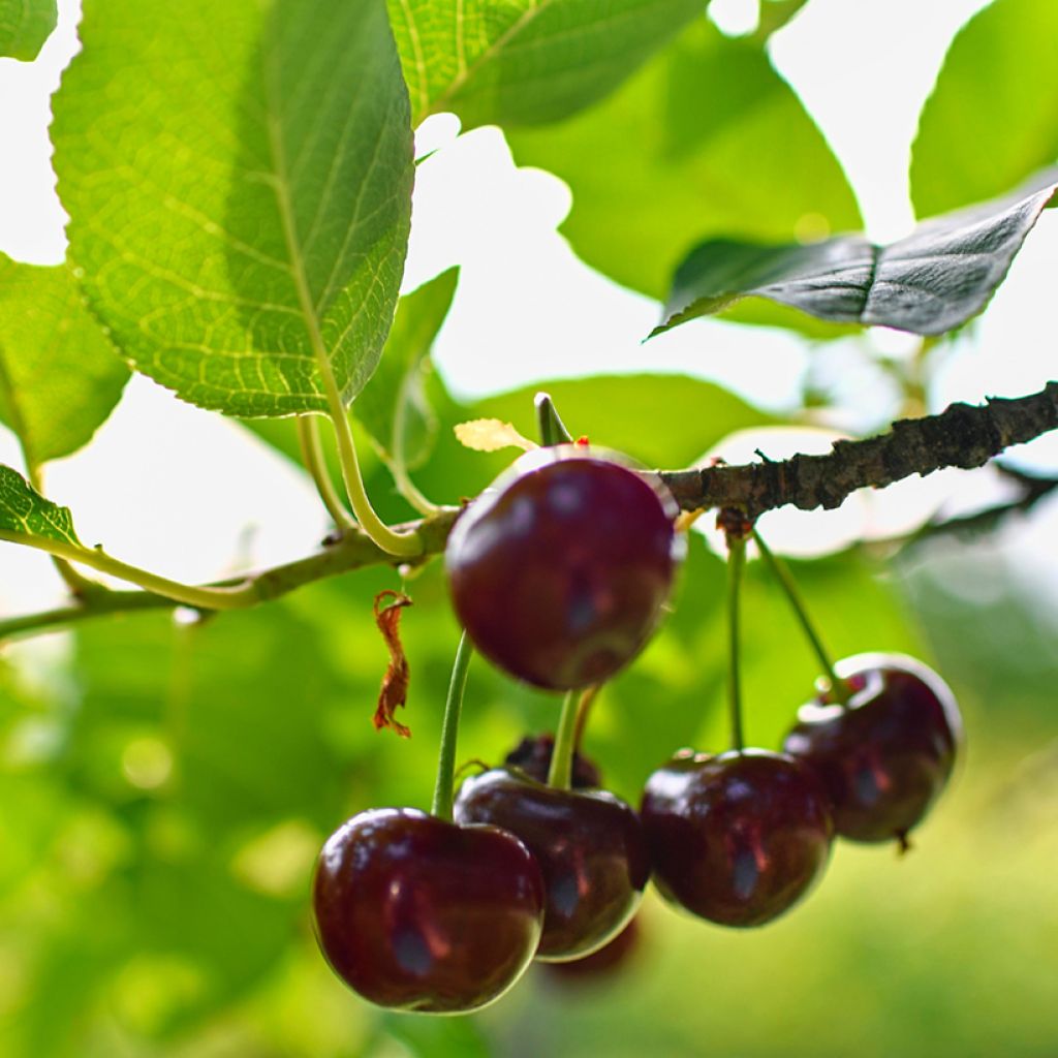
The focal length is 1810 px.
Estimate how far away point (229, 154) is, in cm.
14.7
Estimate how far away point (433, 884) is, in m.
0.15
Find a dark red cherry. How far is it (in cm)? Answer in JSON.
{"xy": [563, 566], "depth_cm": 13.0}
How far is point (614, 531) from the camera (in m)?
0.13
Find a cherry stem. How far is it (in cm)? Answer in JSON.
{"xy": [734, 636], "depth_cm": 19.5}
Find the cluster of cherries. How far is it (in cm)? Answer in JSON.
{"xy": [553, 810], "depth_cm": 17.1}
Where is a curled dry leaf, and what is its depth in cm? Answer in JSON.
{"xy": [396, 662], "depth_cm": 16.7}
